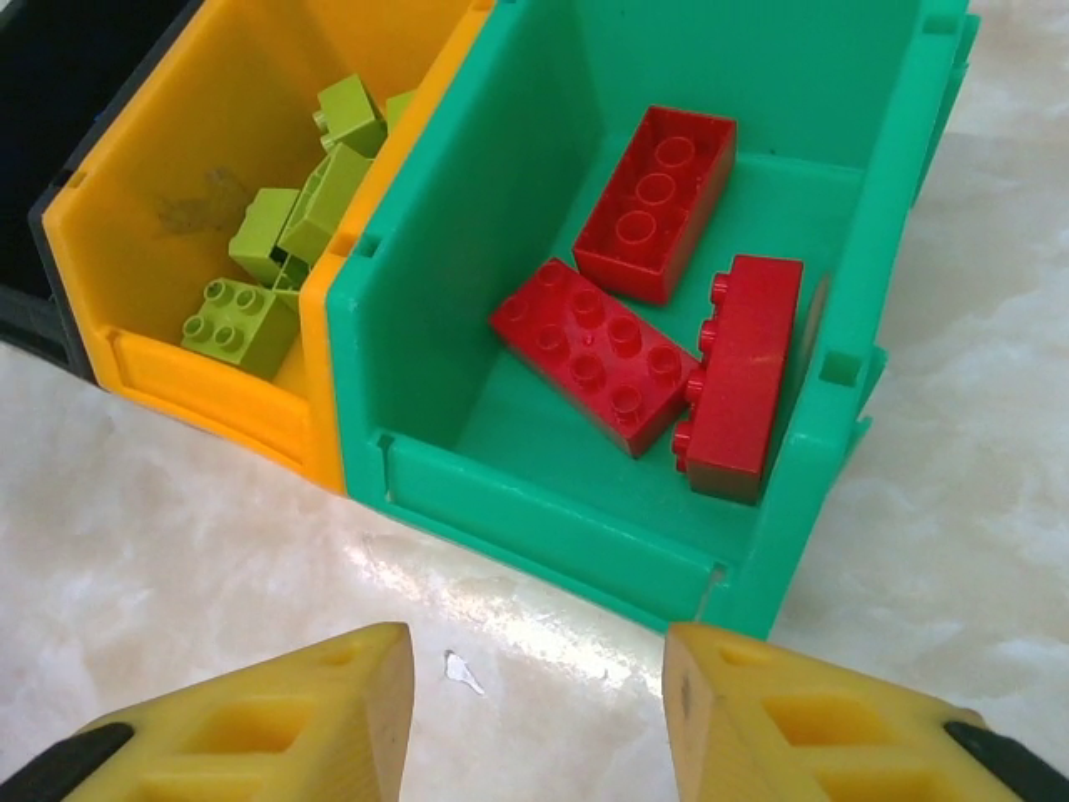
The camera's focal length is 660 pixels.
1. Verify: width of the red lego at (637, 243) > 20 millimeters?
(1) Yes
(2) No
1
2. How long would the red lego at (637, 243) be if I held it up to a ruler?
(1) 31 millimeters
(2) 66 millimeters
2
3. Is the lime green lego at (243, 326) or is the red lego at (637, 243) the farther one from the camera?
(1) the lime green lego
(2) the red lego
1
